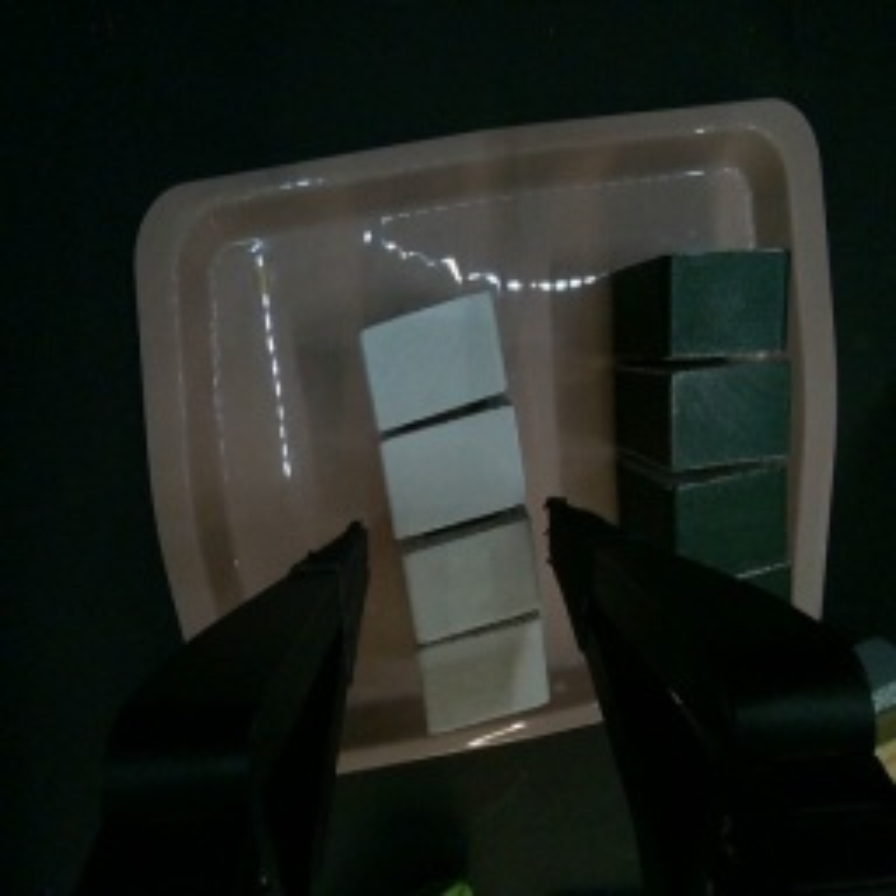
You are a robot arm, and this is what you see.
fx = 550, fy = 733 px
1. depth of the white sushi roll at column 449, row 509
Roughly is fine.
Looks like 14 cm.
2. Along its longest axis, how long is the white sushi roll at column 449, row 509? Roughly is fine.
Roughly 3 cm.
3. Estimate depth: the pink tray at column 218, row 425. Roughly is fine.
I'd say 17 cm.
